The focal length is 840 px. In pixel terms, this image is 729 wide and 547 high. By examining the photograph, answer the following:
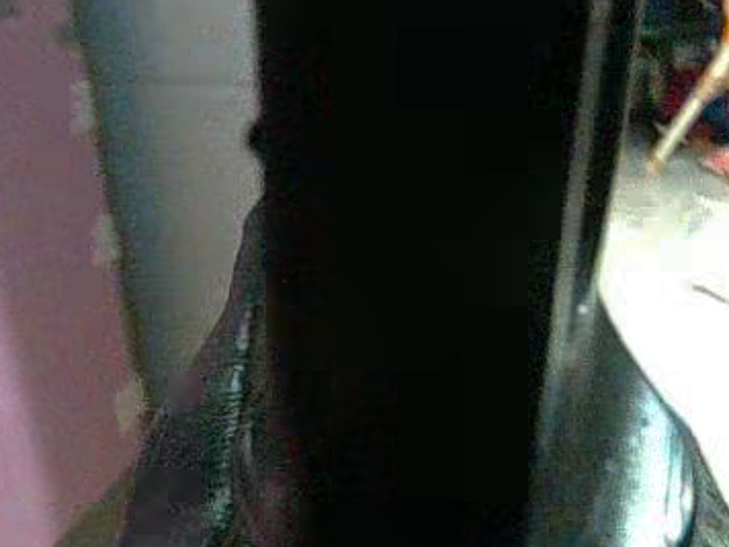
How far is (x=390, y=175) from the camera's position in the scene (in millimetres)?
61

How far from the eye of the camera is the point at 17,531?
1.862 ft

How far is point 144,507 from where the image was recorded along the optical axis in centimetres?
6.4

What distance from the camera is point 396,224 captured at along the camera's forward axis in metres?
0.06

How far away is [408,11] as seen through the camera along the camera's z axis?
0.187 feet

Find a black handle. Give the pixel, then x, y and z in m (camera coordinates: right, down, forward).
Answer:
(435, 125), at (0.005, -0.011, 0.059)

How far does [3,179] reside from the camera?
0.53 meters

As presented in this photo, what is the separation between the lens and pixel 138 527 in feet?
0.21

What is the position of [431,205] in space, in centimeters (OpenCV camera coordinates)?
(0.5, -0.5, 6.1)

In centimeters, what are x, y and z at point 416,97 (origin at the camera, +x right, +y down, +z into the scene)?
(0.4, -1.3, 5.9)

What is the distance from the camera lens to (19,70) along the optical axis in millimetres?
540
